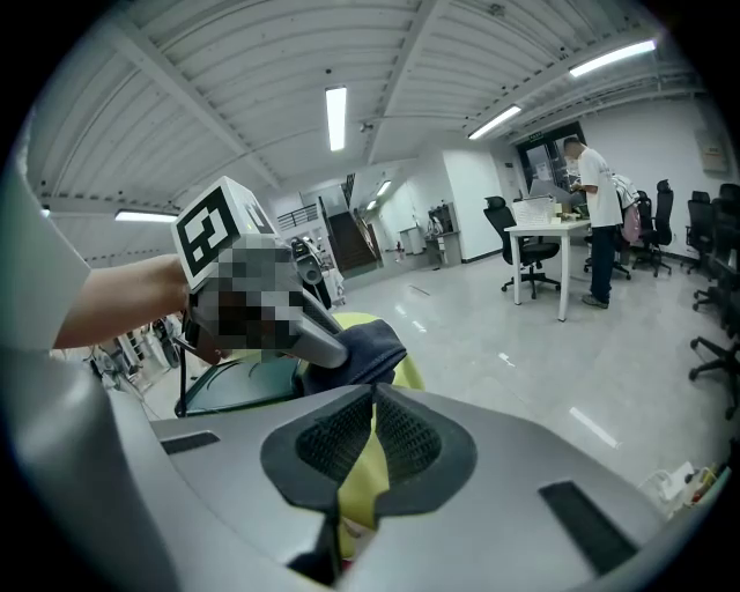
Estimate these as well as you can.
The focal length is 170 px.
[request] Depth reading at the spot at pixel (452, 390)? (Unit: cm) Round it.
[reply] About 97 cm from the camera.
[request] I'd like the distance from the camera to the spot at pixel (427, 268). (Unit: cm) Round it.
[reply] About 401 cm.
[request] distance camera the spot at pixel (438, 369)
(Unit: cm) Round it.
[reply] Looks like 117 cm.
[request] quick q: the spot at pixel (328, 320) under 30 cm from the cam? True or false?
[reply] true
